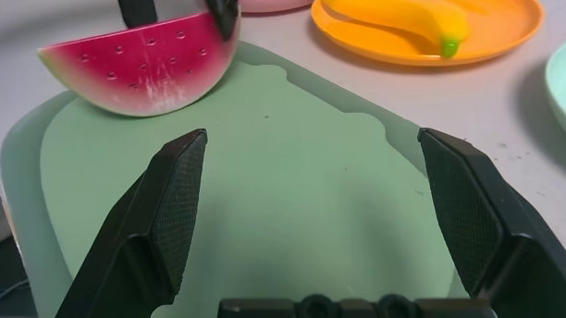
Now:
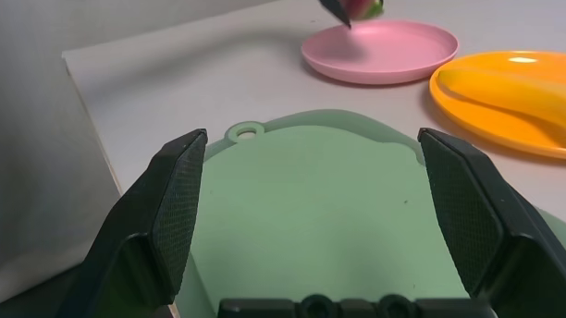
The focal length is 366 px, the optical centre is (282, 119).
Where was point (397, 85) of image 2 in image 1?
[287, 12]
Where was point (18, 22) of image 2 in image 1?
out of view
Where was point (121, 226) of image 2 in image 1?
on the gripper
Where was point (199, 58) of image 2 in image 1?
[89, 3]
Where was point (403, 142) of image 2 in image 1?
[281, 66]
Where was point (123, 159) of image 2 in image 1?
out of view
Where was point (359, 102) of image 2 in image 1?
[247, 32]
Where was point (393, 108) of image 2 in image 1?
[279, 35]
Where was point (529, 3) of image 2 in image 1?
out of view
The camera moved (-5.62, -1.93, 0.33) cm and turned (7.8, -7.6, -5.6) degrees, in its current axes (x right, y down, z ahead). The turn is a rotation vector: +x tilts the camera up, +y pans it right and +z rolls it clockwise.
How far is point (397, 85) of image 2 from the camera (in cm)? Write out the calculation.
In image 1: (287, 12)
Lens distortion: small
With the camera's turn undone = (287, 12) rotated by (-7.8, 7.6, 5.6) degrees = (343, 67)
Disparity in x = 343 - 397 = -54 px
Pixels from centre = 343 - 282 = 61 px
Depth = (focal length · move right - pixels from centre · move ahead) / disparity = (366 · (-5.62) - 61 · 0.33) / (-54) = (-2056.92 - 20.13) / (-54) = -2077.05 / (-54) = 38.5 cm
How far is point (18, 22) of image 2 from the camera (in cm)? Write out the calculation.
In image 1: out of view, so can't triangulate
Depth by eye ≈ 76.7 cm
